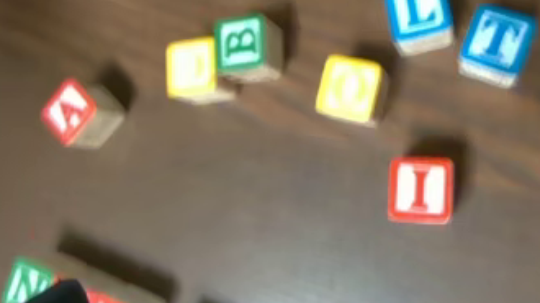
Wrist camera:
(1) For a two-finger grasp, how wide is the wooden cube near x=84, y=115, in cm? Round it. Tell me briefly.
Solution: The wooden cube near x=84, y=115 is approximately 4 cm in width.
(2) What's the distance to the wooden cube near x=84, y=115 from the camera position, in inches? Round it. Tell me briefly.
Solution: The z-distance from the camera to the wooden cube near x=84, y=115 is 12 in.
